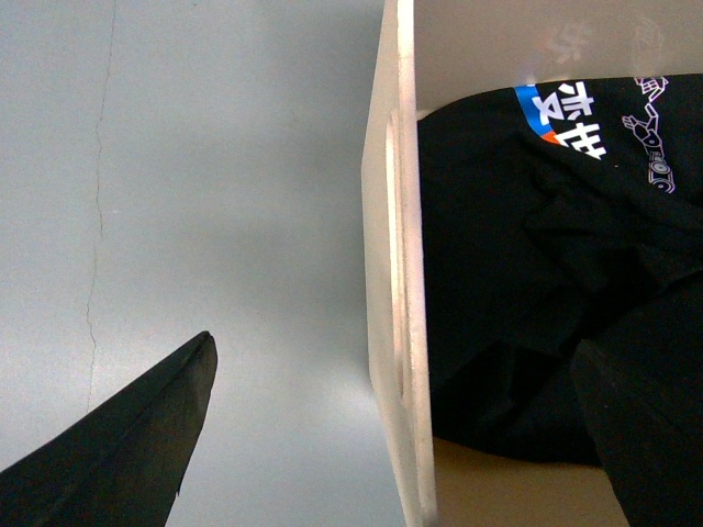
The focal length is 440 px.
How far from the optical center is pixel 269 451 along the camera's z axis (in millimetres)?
295

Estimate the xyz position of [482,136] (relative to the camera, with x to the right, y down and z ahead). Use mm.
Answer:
(85, -86, 283)

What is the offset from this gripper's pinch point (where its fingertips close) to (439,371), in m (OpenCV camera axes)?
(0.043, 0.043, 0.161)

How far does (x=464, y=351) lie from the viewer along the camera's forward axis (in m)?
0.265

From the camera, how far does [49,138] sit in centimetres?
30.1

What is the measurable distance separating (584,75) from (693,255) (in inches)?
5.28

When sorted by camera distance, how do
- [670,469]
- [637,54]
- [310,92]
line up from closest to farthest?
[670,469], [637,54], [310,92]

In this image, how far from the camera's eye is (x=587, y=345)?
9.7 centimetres

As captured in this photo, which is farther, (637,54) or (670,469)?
(637,54)

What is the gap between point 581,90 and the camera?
284 mm

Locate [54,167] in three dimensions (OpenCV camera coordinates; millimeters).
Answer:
(-205, -71, 300)

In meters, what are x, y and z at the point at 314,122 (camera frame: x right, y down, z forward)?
(-0.026, -0.105, 0.313)

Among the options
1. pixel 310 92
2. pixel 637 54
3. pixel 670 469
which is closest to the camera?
pixel 670 469

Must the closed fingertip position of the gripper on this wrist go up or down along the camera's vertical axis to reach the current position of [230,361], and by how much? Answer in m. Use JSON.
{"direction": "down", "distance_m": 0.044}

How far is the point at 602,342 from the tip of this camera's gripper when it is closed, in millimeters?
208

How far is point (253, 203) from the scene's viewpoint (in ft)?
1.004

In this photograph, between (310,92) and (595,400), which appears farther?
(310,92)

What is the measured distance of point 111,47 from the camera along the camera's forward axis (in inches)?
12.16

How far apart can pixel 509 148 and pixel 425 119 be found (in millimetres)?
58

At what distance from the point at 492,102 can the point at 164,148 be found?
8.90 inches

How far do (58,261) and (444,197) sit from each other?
0.860 feet

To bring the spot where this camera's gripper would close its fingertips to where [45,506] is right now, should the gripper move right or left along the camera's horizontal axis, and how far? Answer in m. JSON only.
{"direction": "left", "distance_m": 0.049}

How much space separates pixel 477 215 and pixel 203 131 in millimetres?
197

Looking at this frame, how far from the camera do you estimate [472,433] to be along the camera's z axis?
256mm

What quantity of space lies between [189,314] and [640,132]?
32.3 cm

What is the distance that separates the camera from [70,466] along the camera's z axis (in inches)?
2.42
